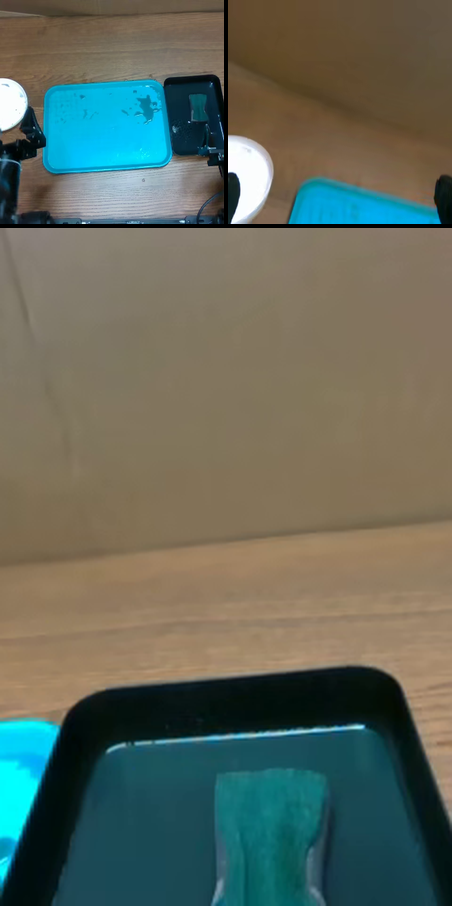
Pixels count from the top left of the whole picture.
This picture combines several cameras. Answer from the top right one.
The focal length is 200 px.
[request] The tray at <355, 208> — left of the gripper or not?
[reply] no
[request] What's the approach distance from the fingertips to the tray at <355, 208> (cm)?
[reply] Approx. 22.1 centimetres.
